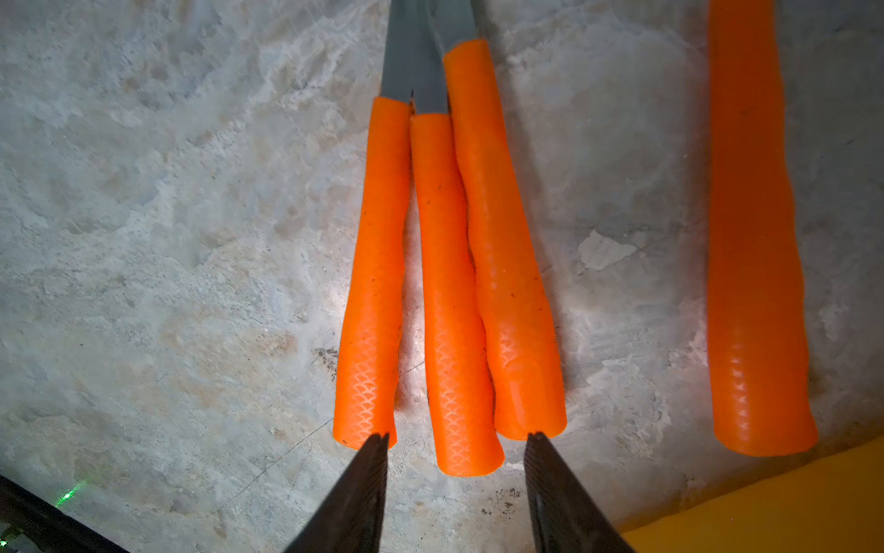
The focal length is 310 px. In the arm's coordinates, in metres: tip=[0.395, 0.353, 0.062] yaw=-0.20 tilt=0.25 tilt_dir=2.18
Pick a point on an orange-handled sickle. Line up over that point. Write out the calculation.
Orange-handled sickle: pixel (762, 415)
Spot straight below the gripper: (468, 377)
Gap right in the picture: about 0.104 m
Gap up in the picture: about 0.000 m
Picture right, in the arm's axes = (cos(yaw), sin(yaw)) = (cos(-0.20), sin(-0.20)) = (0.980, -0.199)
Picture up, in the arm's axes = (-sin(yaw), cos(yaw)) = (0.199, 0.980)
Move = gap right * picture right + gap up * picture up = 0.104 * (0.980, -0.199) + 0.000 * (0.199, 0.980) = (0.102, -0.021) m
Target = tip + move = (0.395, 0.353) + (0.102, -0.021) = (0.497, 0.332) m
Distance to move = sqrt(0.102^2 + (-0.021)^2) = 0.104 m
Already lined up (within 0.02 m)? 0.104 >= 0.02, so no
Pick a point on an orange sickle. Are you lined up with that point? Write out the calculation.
Orange sickle: pixel (514, 306)
Spot straight below the gripper: (468, 377)
Gap right in the picture: about 0.017 m
Gap up in the picture: about 0.030 m
Picture right, in the arm's axes = (cos(yaw), sin(yaw)) = (cos(-0.20), sin(-0.20)) = (0.980, -0.199)
Picture up, in the arm's axes = (-sin(yaw), cos(yaw)) = (0.199, 0.980)
Move = gap right * picture right + gap up * picture up = 0.017 * (0.980, -0.199) + 0.030 * (0.199, 0.980) = (0.023, 0.026) m
Target = tip + move = (0.395, 0.353) + (0.023, 0.026) = (0.418, 0.379) m
Distance to move = sqrt(0.023^2 + 0.026^2) = 0.035 m
Lined up (within 0.02 m)? 0.035 >= 0.02, so no
